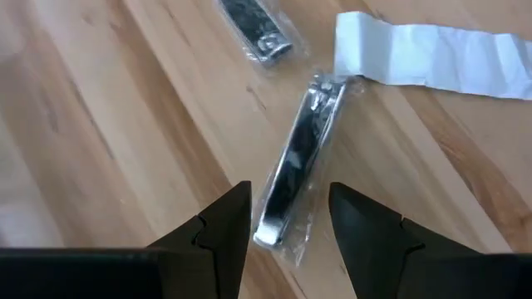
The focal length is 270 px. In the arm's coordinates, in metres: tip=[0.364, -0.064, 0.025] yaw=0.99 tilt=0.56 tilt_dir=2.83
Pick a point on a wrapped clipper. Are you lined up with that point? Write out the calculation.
Wrapped clipper: at (299, 158)
Spot straight below the gripper: (293, 198)
Error right in the image: about 0.003 m
Error up in the image: about 0.017 m
Image right, in the arm's axes = (cos(yaw), sin(yaw)) = (cos(0.99), sin(0.99)) = (0.549, 0.836)
Image up, in the arm's axes = (-sin(yaw), cos(yaw)) = (-0.836, 0.549)
Move = error right * image right + error up * image up = 0.003 * (0.549, 0.836) + 0.017 * (-0.836, 0.549) = (-0.013, 0.012) m
New position = tip + move = (0.364, -0.064) + (-0.013, 0.012) = (0.351, -0.052) m
Distance to move = sqrt((-0.013)^2 + 0.012^2) = 0.018 m
Lined up (within 0.02 m)? 0.018 < 0.02, so yes
